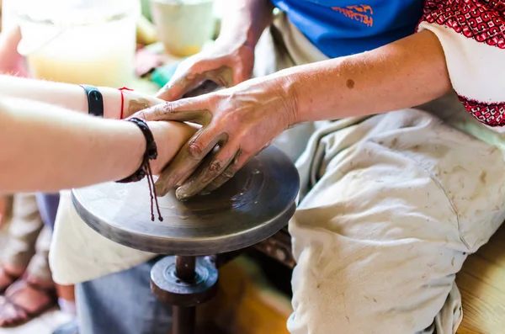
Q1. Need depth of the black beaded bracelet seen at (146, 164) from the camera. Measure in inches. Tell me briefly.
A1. Close to 30.9 inches.

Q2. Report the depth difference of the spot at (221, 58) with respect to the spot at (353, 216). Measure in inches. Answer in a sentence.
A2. The spot at (221, 58) sits 5.6 inches further back.

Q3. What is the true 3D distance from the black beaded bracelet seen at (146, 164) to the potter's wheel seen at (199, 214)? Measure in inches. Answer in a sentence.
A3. It comes to 3.4 inches.

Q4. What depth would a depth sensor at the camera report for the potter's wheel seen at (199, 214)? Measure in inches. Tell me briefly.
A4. 32.9 inches or so.

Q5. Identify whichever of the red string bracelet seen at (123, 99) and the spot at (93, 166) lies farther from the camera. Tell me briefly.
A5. the red string bracelet seen at (123, 99)

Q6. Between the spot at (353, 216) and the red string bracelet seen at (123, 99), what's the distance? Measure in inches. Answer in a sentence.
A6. The distance is about 11.3 inches.

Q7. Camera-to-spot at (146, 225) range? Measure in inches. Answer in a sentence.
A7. Its depth is about 31.9 inches.

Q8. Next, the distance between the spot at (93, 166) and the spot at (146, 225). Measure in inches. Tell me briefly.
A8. Approximately 4.1 inches.

